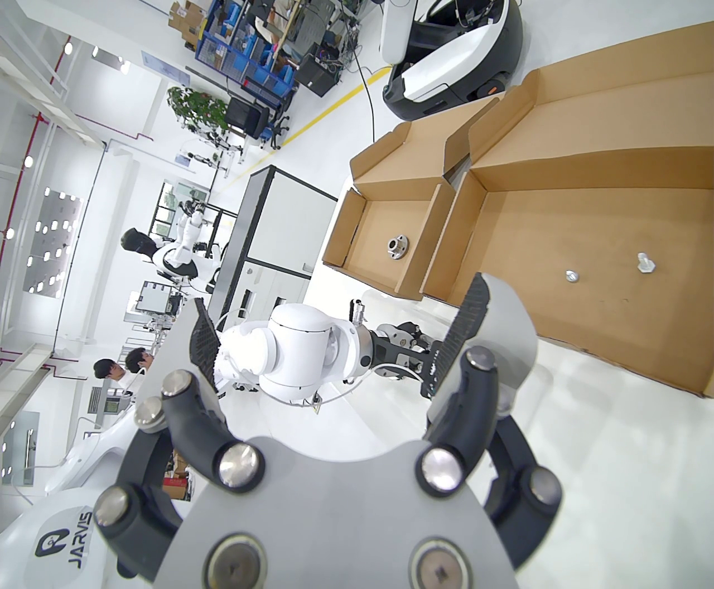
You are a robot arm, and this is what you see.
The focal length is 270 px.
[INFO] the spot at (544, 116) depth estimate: 0.40 metres
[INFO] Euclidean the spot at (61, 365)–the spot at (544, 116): 7.47 metres
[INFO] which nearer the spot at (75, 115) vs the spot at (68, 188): the spot at (75, 115)
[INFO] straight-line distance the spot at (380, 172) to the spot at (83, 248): 6.51 metres
